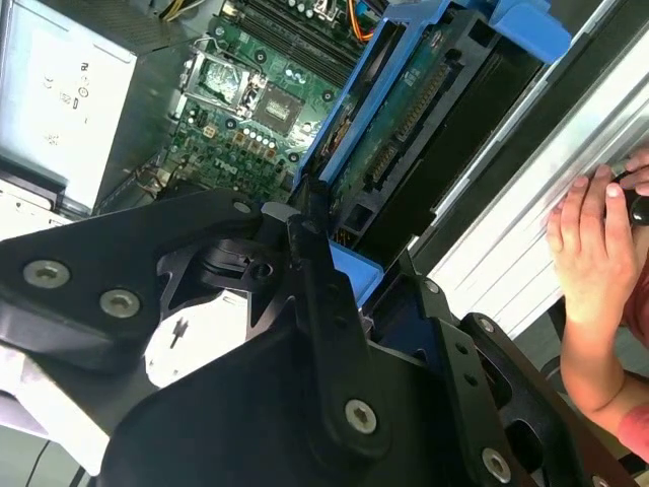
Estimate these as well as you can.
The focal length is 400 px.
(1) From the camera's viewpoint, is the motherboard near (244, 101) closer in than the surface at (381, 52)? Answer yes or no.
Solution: No
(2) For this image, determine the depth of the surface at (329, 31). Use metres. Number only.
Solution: 0.366
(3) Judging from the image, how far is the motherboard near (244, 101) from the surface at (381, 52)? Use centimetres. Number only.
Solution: 26.3
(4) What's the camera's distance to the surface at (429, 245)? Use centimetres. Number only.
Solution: 30.8
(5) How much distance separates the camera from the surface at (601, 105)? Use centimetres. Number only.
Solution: 41.9
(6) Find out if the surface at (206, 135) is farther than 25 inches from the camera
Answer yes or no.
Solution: No
